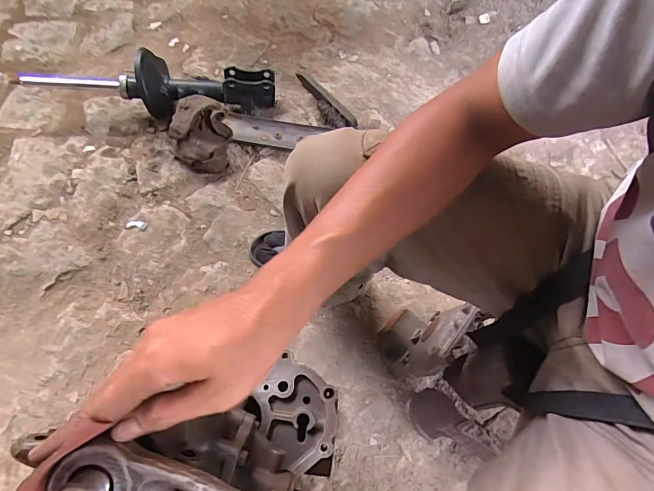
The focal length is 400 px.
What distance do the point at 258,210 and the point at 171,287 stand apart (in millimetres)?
254

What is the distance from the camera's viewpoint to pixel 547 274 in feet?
1.31

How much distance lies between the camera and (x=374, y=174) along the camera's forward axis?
301mm

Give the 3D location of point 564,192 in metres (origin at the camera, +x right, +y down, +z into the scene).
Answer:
(0.229, -0.051, 0.383)

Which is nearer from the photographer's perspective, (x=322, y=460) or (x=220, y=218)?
(x=322, y=460)

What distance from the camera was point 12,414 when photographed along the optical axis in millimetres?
710

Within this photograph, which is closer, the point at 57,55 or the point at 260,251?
the point at 260,251

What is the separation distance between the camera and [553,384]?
408 millimetres

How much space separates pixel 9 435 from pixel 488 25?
1.54 metres

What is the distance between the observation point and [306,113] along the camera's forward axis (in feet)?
3.44

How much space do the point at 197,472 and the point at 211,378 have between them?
0.06 m

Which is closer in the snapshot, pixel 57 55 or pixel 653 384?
pixel 653 384

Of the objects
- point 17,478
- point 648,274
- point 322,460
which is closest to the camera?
point 648,274

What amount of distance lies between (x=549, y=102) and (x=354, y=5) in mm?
1184

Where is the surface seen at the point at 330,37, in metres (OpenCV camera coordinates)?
(0.011, -0.620, 1.178)

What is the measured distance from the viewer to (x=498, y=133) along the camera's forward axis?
31.1cm

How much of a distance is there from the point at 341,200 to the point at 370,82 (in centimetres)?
92.6

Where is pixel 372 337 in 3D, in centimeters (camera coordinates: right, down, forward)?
(9.1, 18.4, 79.6)

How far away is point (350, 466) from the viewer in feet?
2.31

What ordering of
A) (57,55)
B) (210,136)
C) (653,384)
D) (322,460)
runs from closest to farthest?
1. (653,384)
2. (322,460)
3. (210,136)
4. (57,55)

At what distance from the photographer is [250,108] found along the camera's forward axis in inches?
40.89

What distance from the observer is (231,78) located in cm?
96.6

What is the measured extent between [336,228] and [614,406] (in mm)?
295
